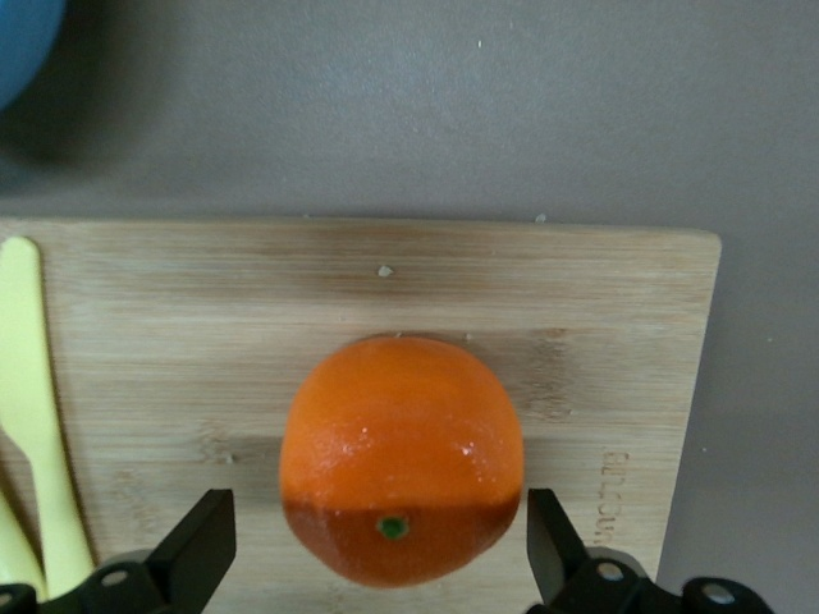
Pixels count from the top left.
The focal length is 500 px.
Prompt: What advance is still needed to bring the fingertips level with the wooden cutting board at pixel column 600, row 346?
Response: 0.017 metres

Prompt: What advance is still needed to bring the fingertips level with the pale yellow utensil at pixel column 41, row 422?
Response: 0.014 metres

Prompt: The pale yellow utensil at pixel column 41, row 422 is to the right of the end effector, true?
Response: no

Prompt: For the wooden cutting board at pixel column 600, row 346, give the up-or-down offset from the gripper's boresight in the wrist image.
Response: up 0.049 metres

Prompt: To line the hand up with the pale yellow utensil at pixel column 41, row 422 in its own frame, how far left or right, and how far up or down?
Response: left 0.124 metres; up 0.021 metres

